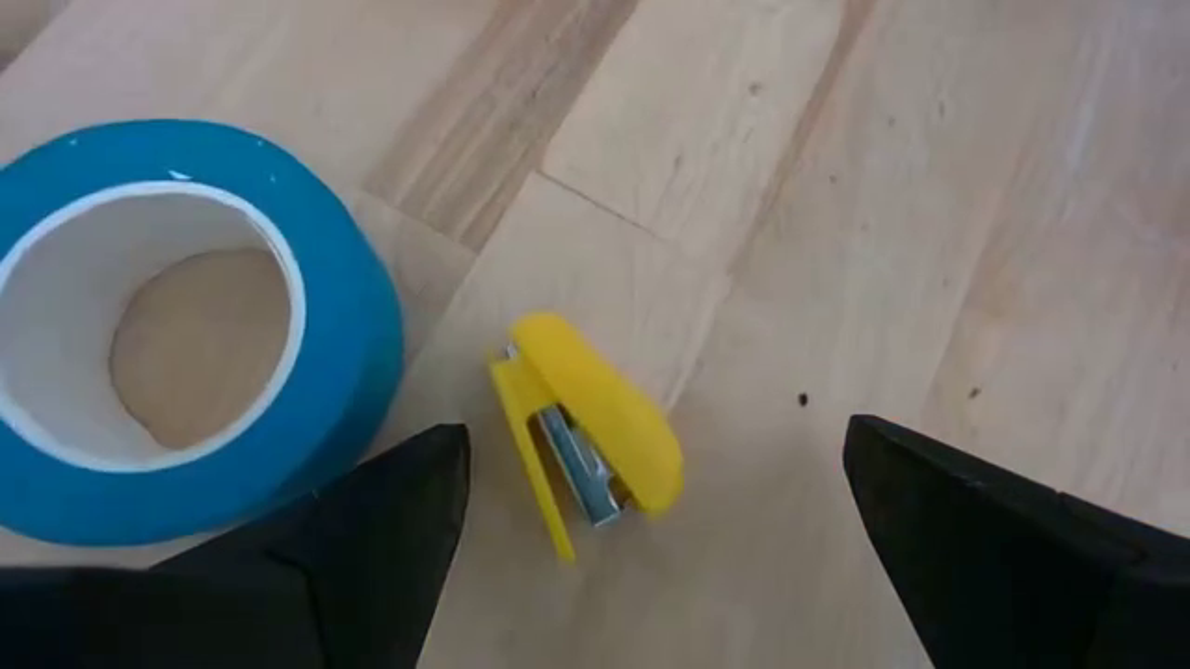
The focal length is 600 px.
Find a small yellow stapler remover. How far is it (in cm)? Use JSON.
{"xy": [581, 415], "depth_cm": 9.6}
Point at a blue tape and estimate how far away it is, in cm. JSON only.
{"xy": [67, 504], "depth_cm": 7.7}
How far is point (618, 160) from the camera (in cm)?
12.3
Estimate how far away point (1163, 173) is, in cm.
14.1
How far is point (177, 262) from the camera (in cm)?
10.7
